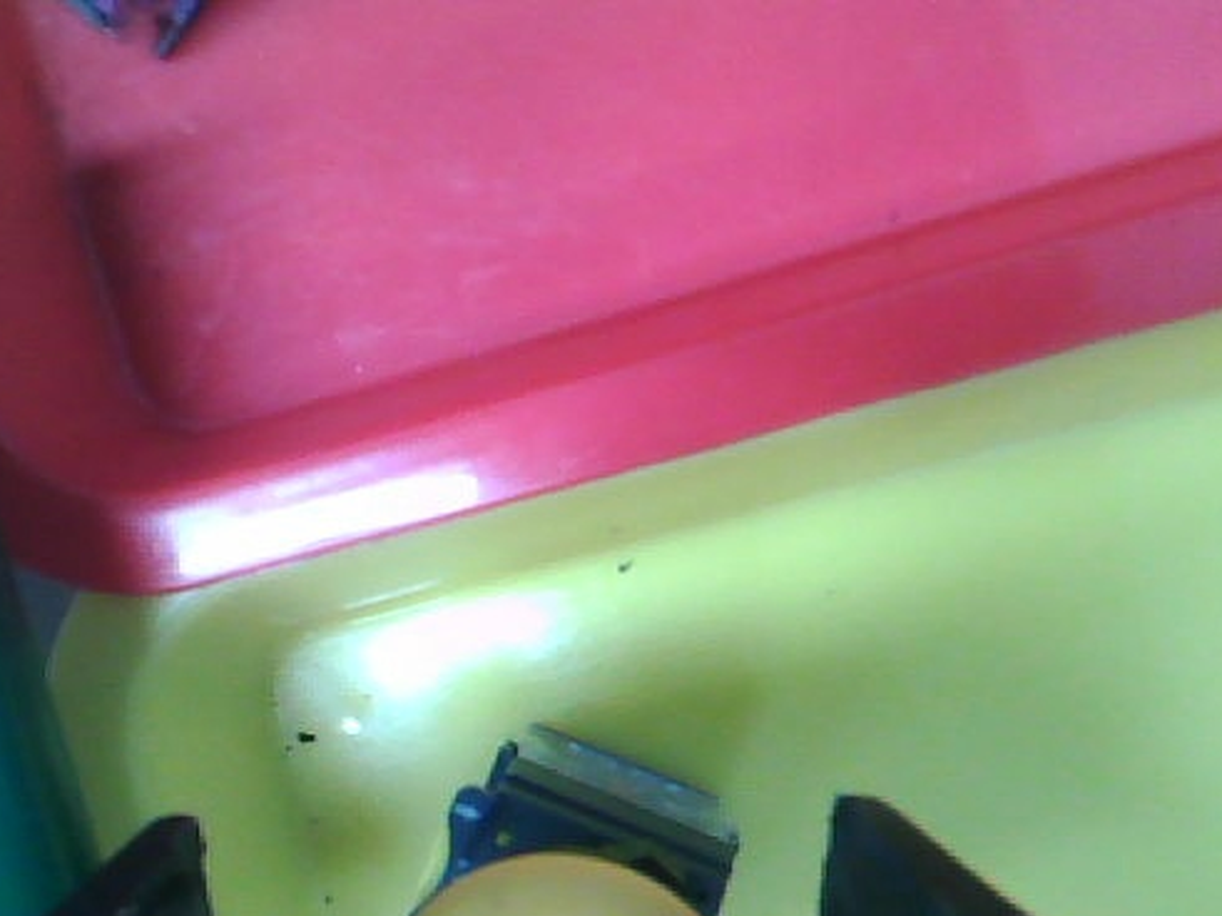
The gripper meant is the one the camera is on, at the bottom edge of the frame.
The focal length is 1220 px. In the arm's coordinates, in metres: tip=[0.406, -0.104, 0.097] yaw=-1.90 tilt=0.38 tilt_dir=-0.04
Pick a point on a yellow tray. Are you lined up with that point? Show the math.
Yellow tray: at (1006, 603)
Spot straight below the gripper: (548, 885)
Gap right in the picture ≈ 0.063 m
Gap up in the picture ≈ 0.025 m
Picture right, in the arm's axes = (cos(yaw), sin(yaw)) = (cos(-1.90), sin(-1.90)) = (-0.323, -0.946)
Picture up, in the arm's axes = (-sin(yaw), cos(yaw)) = (0.946, -0.323)
Move = gap right × picture right + gap up × picture up = 0.063 × (-0.323, -0.946) + 0.025 × (0.946, -0.323) = (0.003, -0.068) m
Target = tip + move = (0.406, -0.104) + (0.003, -0.068) = (0.409, -0.172) m
Length of the move = √(0.003² + (-0.068)²) = 0.068 m
Lined up (within 0.02 m)? 0.068 ≥ 0.02, so no
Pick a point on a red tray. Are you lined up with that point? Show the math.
Red tray: at (349, 272)
Spot straight below the gripper: (548, 885)
Gap right in the picture ≈ -0.037 m
Gap up in the picture ≈ 0.079 m
Picture right, in the arm's axes = (cos(yaw), sin(yaw)) = (cos(-1.90), sin(-1.90)) = (-0.323, -0.946)
Picture up, in the arm's axes = (-sin(yaw), cos(yaw)) = (0.946, -0.323)
Move = gap right × picture right + gap up × picture up = -0.037 × (-0.323, -0.946) + 0.079 × (0.946, -0.323) = (0.087, 0.009) m
Target = tip + move = (0.406, -0.104) + (0.087, 0.009) = (0.493, -0.095) m
Length of the move = √(0.087² + 0.009²) = 0.087 m
Lined up (within 0.02 m)? 0.087 ≥ 0.02, so no
